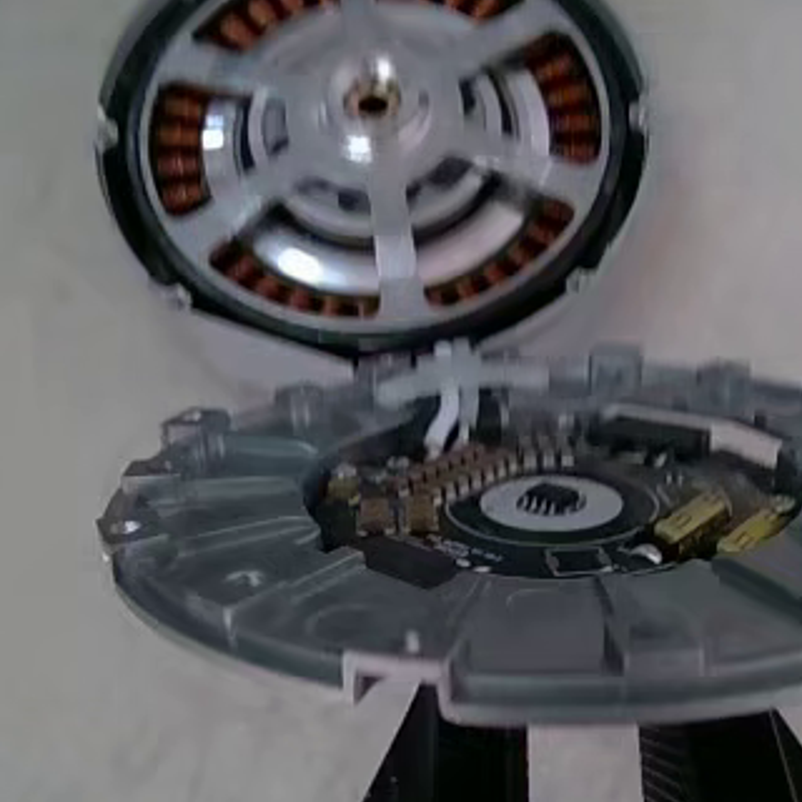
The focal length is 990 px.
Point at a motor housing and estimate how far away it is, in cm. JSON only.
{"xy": [372, 276], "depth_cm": 16.4}
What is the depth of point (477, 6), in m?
0.173
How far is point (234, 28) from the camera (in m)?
0.169
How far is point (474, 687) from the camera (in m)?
0.064
